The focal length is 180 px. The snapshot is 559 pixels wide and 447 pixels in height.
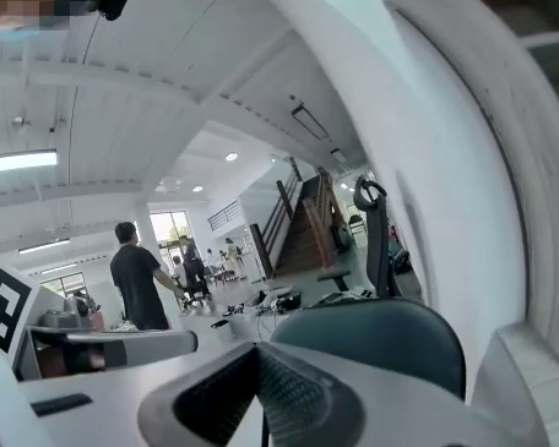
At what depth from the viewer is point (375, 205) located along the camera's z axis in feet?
2.624

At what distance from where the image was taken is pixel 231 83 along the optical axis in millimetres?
1910

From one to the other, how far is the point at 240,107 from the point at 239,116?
0.134 m

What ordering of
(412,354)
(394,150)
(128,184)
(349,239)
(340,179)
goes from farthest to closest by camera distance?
(340,179), (349,239), (128,184), (394,150), (412,354)

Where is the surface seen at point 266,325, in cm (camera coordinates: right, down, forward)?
(-11.1, 100.1, 164.6)

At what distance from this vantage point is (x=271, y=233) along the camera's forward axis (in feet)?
14.560

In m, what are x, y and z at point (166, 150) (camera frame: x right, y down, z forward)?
(-1.585, -1.112, 2.333)

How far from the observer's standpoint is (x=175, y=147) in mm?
2272

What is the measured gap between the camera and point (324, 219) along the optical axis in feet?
12.232

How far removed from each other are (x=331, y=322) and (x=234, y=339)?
2032 mm

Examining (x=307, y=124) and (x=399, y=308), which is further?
(x=307, y=124)

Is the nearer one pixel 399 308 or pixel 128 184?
pixel 399 308

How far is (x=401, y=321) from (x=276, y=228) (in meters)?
4.429

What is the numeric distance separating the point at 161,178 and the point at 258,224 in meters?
2.211

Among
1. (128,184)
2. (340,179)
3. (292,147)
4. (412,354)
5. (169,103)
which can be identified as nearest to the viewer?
(412,354)

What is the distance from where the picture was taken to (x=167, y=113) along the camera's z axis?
1.872 metres

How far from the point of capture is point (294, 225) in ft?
16.634

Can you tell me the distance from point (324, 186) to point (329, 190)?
376 millimetres

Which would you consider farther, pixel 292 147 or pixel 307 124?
pixel 292 147

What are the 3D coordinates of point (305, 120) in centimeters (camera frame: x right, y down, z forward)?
(40.0, -150.1, 260.1)

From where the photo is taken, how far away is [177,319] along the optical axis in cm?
269.3

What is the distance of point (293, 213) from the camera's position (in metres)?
5.618

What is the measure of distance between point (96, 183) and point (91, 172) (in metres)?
0.349
